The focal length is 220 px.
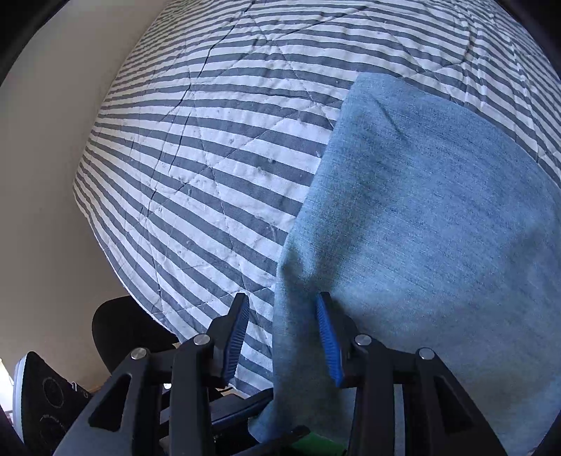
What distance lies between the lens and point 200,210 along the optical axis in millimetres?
176

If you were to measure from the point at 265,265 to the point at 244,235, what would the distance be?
0.027 metres

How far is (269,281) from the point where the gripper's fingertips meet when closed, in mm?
27

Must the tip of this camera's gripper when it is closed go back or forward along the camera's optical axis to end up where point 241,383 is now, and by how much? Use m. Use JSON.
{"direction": "forward", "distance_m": 0.033}

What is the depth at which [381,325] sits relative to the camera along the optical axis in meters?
0.115

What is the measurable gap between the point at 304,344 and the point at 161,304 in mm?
159

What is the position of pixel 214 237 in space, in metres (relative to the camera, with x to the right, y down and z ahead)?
(-0.055, -0.005, 0.170)

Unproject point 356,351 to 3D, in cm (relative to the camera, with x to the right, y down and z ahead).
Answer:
(2.9, 4.2, 7.5)

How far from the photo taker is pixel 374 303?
0.117 meters

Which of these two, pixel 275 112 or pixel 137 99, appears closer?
pixel 275 112

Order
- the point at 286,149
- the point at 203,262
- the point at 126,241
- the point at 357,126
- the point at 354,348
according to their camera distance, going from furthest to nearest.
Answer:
the point at 126,241
the point at 203,262
the point at 286,149
the point at 357,126
the point at 354,348

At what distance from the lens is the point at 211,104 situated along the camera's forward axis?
0.174 meters

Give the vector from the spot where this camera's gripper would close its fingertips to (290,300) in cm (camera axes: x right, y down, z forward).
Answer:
(0.4, -0.2, 0.0)

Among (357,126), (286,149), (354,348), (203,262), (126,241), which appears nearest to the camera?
(354,348)

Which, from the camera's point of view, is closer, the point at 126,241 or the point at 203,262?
the point at 203,262

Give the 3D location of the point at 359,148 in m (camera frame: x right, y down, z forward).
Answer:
(0.045, -0.056, 0.114)

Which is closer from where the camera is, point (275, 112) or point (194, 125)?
point (275, 112)

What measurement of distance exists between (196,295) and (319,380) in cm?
12.3

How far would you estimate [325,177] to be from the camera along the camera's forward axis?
0.402ft

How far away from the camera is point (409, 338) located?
0.351ft

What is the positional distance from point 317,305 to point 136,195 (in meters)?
0.243

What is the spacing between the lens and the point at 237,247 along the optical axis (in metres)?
0.162

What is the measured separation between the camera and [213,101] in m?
0.173

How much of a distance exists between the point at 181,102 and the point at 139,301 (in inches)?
9.39

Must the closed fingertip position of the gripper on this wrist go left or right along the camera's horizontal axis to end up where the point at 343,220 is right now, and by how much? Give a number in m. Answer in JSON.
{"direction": "right", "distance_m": 0.034}

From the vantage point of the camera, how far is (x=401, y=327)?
4.31 inches
